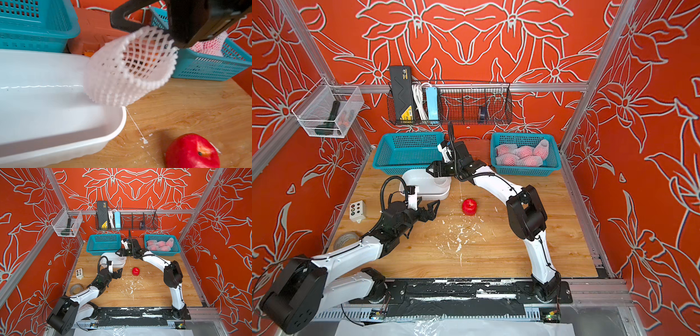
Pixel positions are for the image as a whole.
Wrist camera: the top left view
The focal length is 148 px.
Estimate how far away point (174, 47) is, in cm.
13.9
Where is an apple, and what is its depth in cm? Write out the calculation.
Location: (193, 159)
Edges: (166, 166), (217, 152)
Span in pixels = √((217 − 166)² + (166 − 152)²) = 53 px
Physical span ≈ 8.1 cm
Depth = focal length × physical span ÷ span in pixels = 148 × 8.1 ÷ 53 = 22.6 cm
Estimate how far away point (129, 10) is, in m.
0.146
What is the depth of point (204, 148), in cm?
22.6
